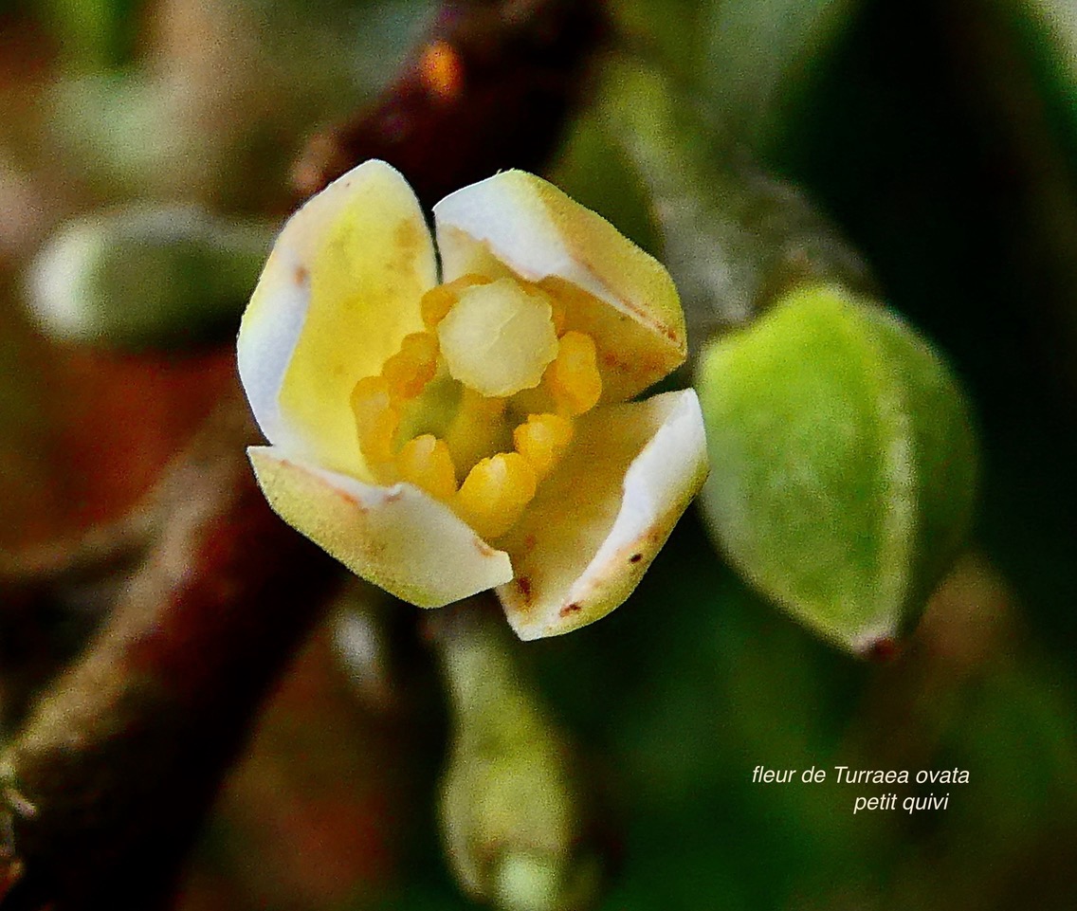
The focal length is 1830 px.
grip width for the flower seen at 470,396 = 1.1 cm
the flower seen at 470,396 depth value = 4.5 cm
